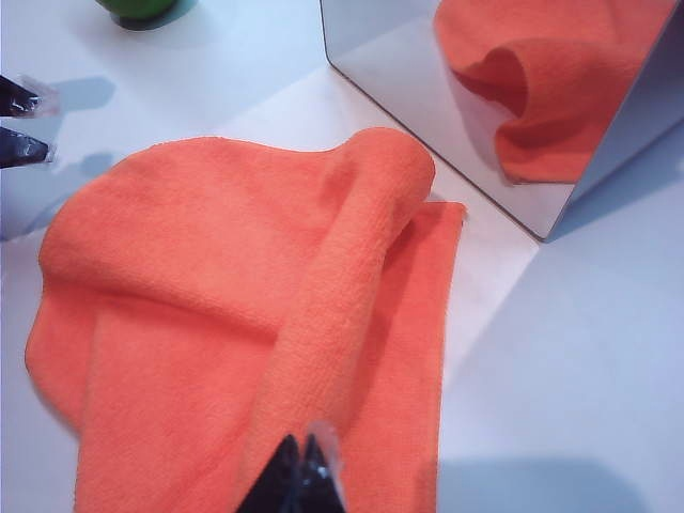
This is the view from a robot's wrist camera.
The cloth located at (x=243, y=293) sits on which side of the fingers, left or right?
left
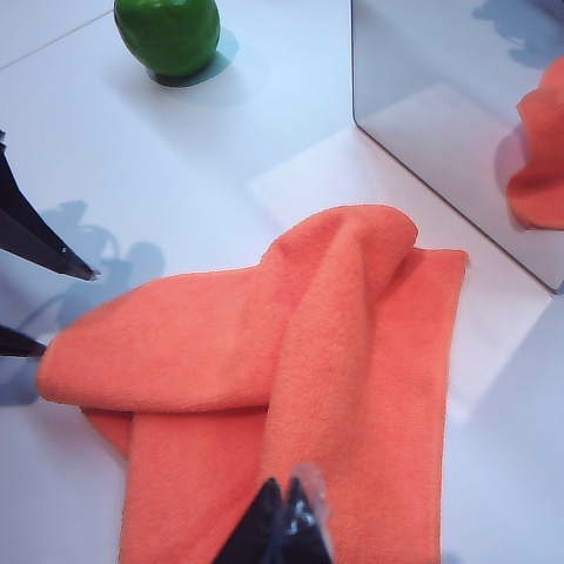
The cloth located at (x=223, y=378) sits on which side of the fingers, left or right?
left
